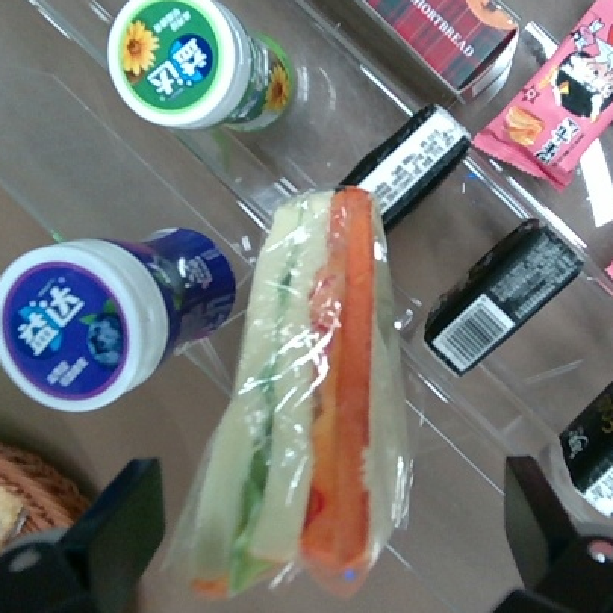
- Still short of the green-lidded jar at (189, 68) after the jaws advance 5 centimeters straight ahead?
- Yes.
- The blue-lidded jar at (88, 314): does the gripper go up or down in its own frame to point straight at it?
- Up.
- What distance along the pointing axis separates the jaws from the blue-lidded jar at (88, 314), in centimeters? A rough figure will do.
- 3 centimeters.
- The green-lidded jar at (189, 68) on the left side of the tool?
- Yes.
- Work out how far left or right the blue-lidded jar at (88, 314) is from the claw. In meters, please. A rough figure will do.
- Left: 0.08 meters.
